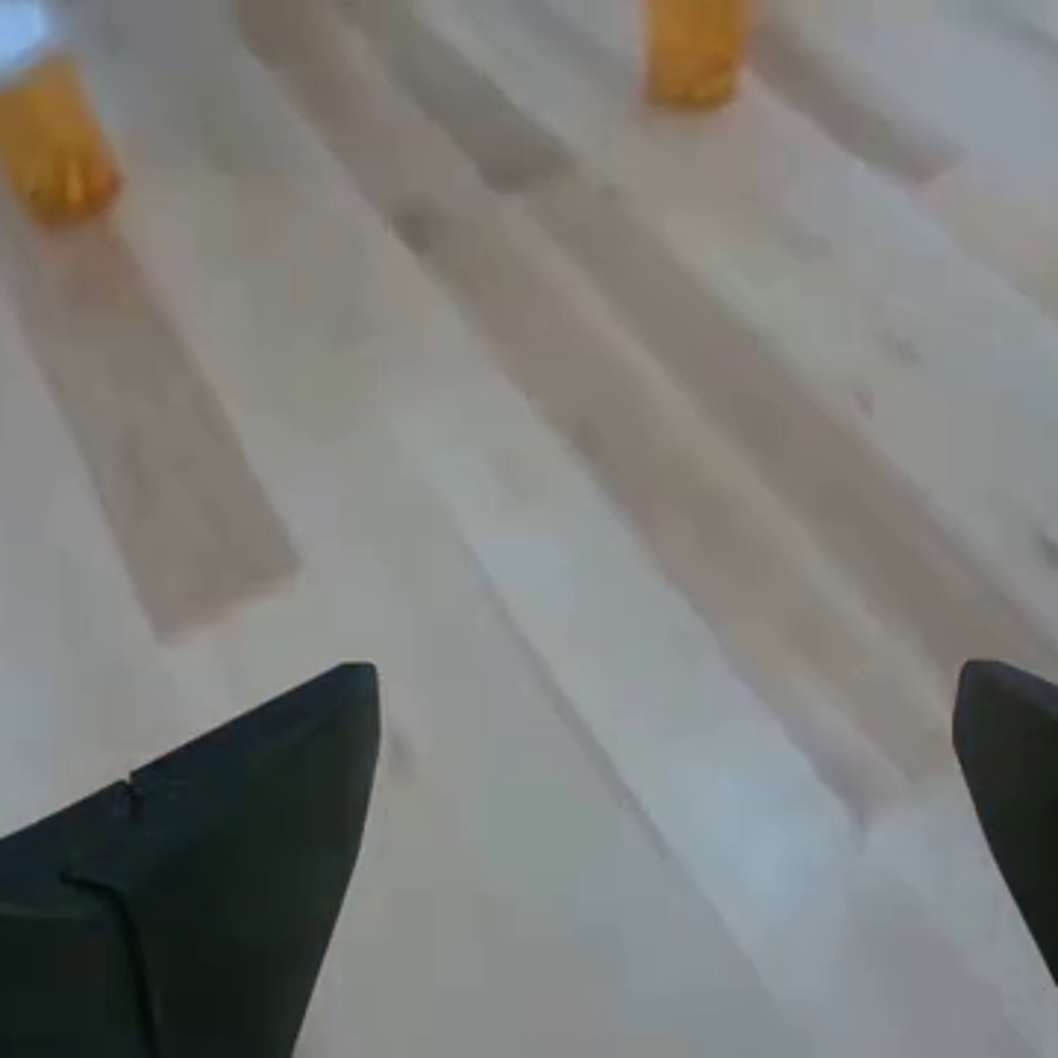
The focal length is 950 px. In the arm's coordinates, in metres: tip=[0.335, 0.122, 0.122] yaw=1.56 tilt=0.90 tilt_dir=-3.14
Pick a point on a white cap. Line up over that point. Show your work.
White cap: pixel (4, 48)
Where the gripper would land: (630, 906)
Error right in the image ≈ -0.208 m
Error up in the image ≈ 0.261 m
Image right, in the arm's axes = (cos(yaw), sin(yaw)) = (cos(1.56), sin(1.56)) = (0.011, 1.000)
Image up, in the arm's axes = (-sin(yaw), cos(yaw)) = (-1.000, 0.011)
Move = error right × image right + error up × image up = -0.208 × (0.011, 1.000) + 0.261 × (-1.000, 0.011) = (-0.263, -0.205) m
Target = tip + move = (0.335, 0.122) + (-0.263, -0.205) = (0.072, -0.083) m
Length of the move = √((-0.263)² + (-0.205)²) = 0.333 m
Lined up before moving (within 0.02 m)? 0.333 ≥ 0.02, so no
